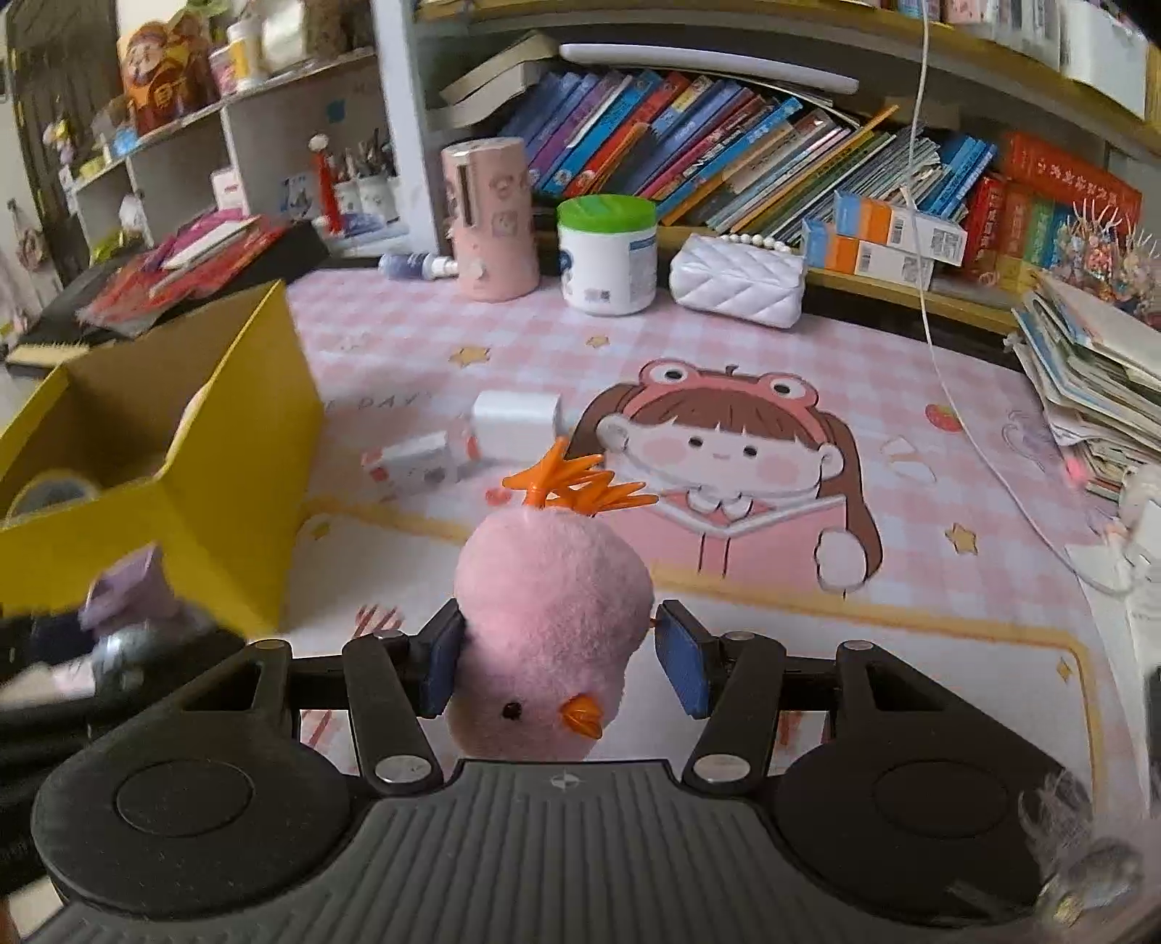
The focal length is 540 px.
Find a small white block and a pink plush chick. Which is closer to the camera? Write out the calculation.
Small white block: at (517, 428), depth: about 32.6 cm
Pink plush chick: at (554, 597), depth: about 11.4 cm
Compare the depths: 11.4 < 32.6
Answer: pink plush chick
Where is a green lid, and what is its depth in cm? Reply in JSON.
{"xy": [602, 211], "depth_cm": 44.5}
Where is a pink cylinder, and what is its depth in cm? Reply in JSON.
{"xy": [485, 175], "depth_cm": 44.6}
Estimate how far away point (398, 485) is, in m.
0.328
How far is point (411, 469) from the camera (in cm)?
32.4
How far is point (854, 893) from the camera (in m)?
0.034
